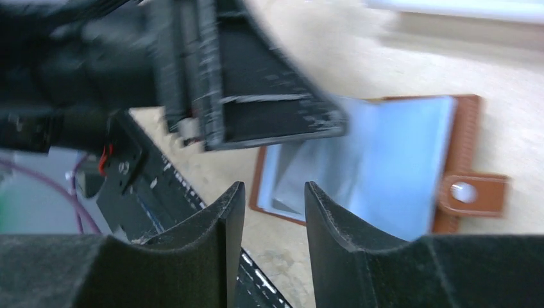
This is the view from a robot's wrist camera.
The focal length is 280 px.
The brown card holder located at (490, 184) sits 13.5 cm from the camera.
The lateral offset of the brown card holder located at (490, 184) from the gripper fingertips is 10.6 cm right.
